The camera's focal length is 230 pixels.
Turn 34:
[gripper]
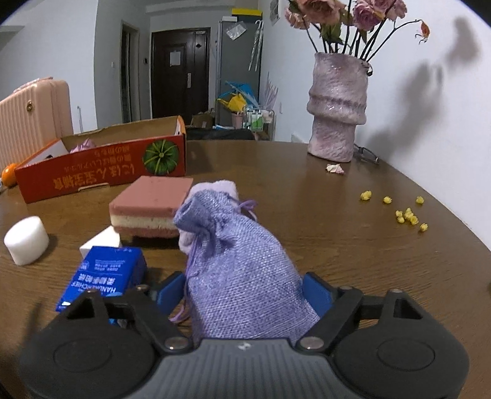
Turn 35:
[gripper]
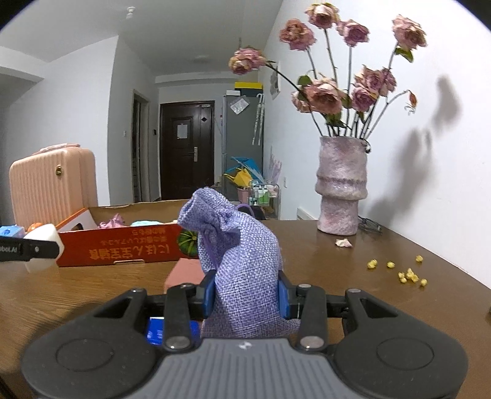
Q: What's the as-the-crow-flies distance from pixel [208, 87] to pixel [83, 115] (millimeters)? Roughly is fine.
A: Around 2768 mm, point to point.
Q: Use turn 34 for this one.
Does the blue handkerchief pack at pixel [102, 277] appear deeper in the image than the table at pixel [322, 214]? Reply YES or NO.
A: NO
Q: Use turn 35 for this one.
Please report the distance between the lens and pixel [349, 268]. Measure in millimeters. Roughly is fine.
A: Looks like 369 mm.
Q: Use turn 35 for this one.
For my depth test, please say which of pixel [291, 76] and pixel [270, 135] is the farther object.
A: Pixel [270, 135], it's more distant.
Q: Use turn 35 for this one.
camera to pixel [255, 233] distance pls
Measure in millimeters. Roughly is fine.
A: The camera is 133 mm from pixel [255, 233].
